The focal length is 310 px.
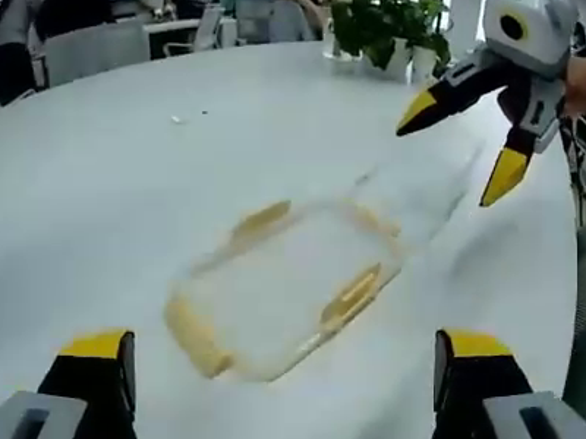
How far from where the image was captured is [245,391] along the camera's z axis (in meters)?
0.16

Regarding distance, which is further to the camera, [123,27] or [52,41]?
[123,27]

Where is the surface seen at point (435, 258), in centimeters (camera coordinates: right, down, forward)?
(12.8, 3.7, 25.8)

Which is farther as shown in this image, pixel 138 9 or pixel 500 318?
pixel 138 9

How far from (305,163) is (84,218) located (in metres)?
0.27

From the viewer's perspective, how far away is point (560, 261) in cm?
25.0

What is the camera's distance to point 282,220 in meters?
0.28

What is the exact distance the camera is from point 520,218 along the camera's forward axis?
12.22 inches

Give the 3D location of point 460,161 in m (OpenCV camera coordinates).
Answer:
(0.253, -0.083, 0.414)

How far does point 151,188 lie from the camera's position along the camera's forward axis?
31.6 centimetres

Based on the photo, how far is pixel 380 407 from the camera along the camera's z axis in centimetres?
15.8

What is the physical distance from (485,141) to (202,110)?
530mm

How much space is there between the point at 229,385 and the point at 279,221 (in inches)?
5.97

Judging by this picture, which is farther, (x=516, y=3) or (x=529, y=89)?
(x=529, y=89)

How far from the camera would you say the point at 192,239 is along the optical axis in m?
0.26

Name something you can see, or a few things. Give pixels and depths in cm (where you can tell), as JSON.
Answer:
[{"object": "white round table", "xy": [103, 186], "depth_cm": 31.2}, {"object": "potted plant", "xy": [388, 18], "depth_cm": 65.9}, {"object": "clear plastic food container", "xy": [279, 291]}]

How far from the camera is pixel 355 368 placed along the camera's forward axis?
180mm

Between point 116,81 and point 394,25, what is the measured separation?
2.550 feet
